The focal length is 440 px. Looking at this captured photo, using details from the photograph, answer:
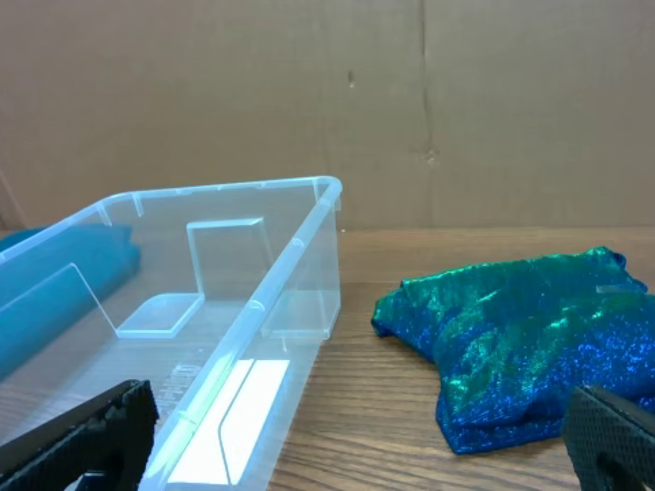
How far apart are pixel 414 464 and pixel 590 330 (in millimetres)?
153

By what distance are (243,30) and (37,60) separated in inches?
15.11

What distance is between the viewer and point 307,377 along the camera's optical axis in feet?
1.289

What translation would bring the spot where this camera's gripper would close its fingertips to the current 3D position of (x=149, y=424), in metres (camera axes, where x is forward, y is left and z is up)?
(0.003, 0.045, -0.004)

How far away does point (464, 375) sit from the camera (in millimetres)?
309

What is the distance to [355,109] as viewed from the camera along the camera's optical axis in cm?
62.0

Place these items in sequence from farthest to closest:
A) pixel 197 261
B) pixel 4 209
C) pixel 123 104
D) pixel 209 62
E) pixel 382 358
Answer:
pixel 4 209
pixel 123 104
pixel 209 62
pixel 197 261
pixel 382 358

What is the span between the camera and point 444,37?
0.545 m

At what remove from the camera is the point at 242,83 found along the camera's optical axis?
65.7cm

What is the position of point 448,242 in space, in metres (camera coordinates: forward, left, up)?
(0.594, -0.166, 0.005)

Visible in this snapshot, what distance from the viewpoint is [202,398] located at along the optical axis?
20.4cm

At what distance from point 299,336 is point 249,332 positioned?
0.429 ft

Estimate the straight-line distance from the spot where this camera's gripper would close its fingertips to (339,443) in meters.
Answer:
0.255

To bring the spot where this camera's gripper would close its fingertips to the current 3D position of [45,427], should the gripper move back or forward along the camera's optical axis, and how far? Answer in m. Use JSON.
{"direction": "back", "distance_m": 0.021}

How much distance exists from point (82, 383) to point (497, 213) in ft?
1.754

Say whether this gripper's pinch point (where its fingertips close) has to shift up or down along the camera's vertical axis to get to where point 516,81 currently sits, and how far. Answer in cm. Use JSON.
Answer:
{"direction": "up", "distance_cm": 24.0}

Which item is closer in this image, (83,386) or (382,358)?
(382,358)

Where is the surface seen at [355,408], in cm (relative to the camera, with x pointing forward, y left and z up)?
(35.2, -2.3, -13.0)

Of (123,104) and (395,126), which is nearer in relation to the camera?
(395,126)

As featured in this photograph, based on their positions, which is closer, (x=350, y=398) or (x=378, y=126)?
(x=350, y=398)

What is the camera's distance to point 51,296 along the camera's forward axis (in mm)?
440

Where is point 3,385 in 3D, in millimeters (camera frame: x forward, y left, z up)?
(392, 273, -118)

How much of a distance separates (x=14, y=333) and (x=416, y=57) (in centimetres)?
53.0

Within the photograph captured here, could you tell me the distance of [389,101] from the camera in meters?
0.599

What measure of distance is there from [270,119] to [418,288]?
0.386m

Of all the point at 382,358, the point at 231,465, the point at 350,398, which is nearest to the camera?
the point at 231,465

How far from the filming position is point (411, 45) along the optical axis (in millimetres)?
561
